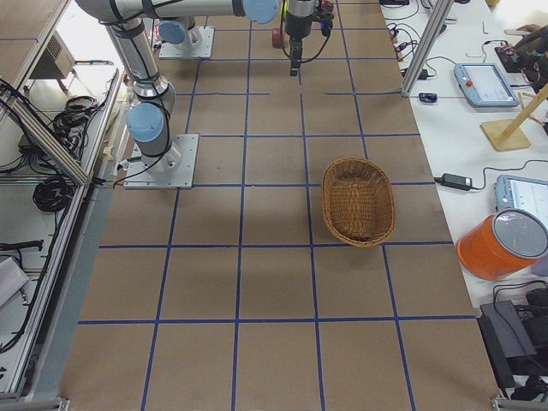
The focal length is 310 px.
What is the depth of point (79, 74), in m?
2.472
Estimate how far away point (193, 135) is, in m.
1.296
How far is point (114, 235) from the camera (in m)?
1.084
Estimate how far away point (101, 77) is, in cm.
248.0
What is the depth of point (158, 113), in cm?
104.3
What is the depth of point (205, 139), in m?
1.299
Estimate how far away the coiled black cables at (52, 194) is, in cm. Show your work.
Opposite edges: (44, 210), (60, 177)
Physical size ~ 21.4 cm
Size in the image = sqrt((60 - 44)**2 + (210 - 177)**2) = 37 px
Distance from the camera = focal length * physical size / size in the image = 310 * 21.4 / 37 = 179.3 cm
